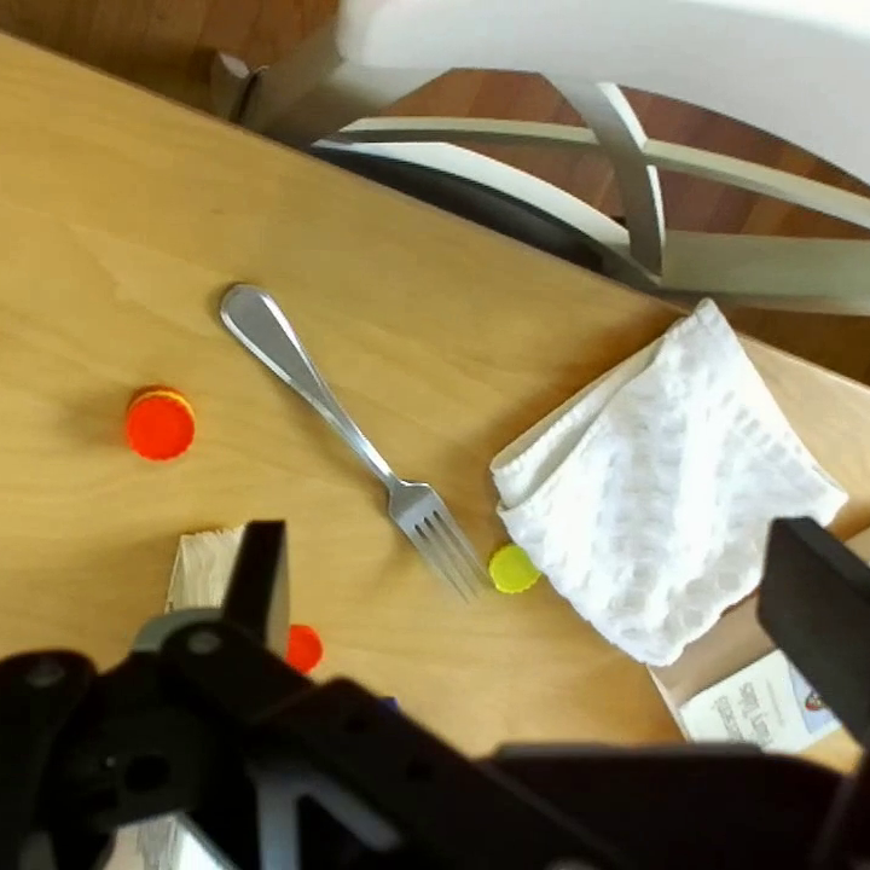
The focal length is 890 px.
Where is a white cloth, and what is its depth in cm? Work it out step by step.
Position in the image: (645, 481)
Endpoints: (551, 583), (780, 410)
Size in the image = sqrt((780 - 551)^2 + (583 - 410)^2) = 287 px
Physical size: about 15.2 cm
Depth = focal length * physical size / size in the image = 890 * 15.2 / 287 = 47.1 cm
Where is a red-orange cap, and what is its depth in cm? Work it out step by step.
Position in the image: (162, 424)
Endpoints: (160, 387), (160, 460)
Size in the image = 460 - 387 = 73 px
Physical size: about 3.5 cm
Depth = focal length * physical size / size in the image = 890 * 3.5 / 73 = 42.7 cm
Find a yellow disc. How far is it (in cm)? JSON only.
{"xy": [511, 569], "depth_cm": 50.4}
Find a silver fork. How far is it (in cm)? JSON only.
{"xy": [254, 318], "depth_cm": 41.2}
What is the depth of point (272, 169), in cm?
39.2
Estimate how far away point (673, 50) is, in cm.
30.1
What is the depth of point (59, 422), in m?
0.416
